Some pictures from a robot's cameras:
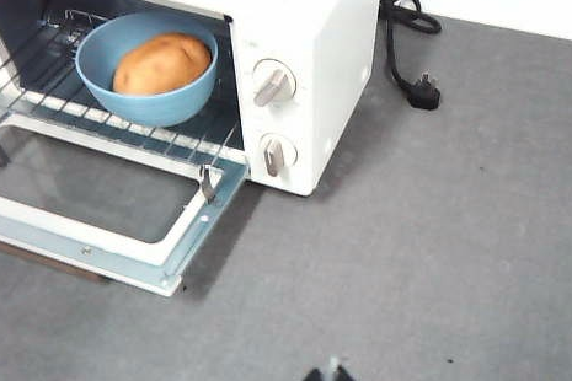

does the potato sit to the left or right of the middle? left
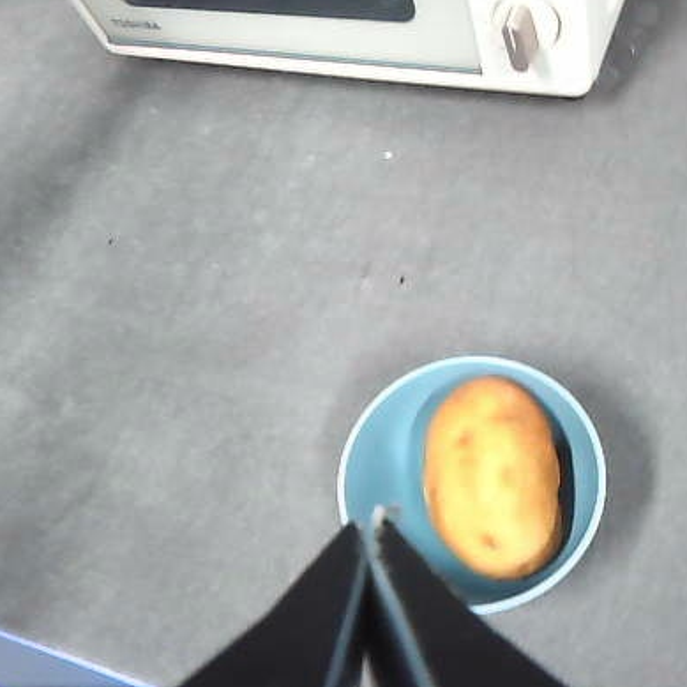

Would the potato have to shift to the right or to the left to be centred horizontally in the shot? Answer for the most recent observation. left
